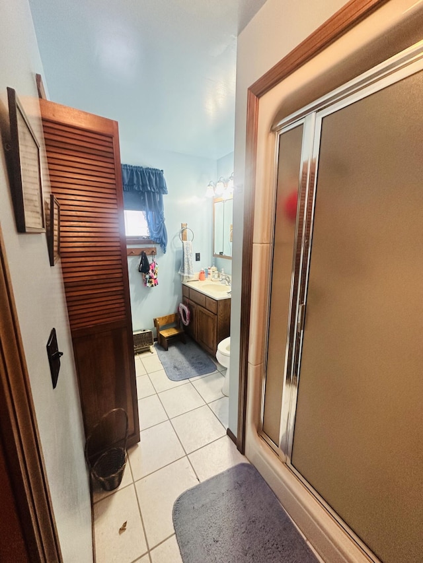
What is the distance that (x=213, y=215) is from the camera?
3.18m

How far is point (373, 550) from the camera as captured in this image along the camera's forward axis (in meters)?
0.89

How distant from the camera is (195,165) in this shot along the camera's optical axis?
3.00 metres

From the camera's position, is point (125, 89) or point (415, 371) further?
point (125, 89)

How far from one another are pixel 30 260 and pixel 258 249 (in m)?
0.99

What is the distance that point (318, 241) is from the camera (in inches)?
38.2

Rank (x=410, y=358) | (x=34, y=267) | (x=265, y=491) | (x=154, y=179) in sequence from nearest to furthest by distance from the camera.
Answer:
(x=34, y=267) → (x=410, y=358) → (x=265, y=491) → (x=154, y=179)

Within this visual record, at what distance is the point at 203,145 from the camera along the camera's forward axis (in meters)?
2.63

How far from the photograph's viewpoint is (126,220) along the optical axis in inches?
108

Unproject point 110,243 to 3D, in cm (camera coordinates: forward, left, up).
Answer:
(128, 58, 22)

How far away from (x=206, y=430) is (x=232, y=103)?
8.58 ft

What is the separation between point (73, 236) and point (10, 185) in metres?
0.74

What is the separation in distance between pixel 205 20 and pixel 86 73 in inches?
34.9

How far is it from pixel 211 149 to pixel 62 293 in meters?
2.46

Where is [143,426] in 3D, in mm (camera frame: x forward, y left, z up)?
(1761, 536, -1145)

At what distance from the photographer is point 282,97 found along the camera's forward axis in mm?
1021

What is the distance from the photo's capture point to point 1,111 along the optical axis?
1.47 feet

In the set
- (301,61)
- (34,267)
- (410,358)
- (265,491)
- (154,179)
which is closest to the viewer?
(34,267)

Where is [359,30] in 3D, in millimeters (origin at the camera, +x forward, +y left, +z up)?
(731, -487, 827)

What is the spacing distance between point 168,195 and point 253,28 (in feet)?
6.45

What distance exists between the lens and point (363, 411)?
865 mm

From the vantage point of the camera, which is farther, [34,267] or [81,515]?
[81,515]

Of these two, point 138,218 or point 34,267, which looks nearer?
point 34,267
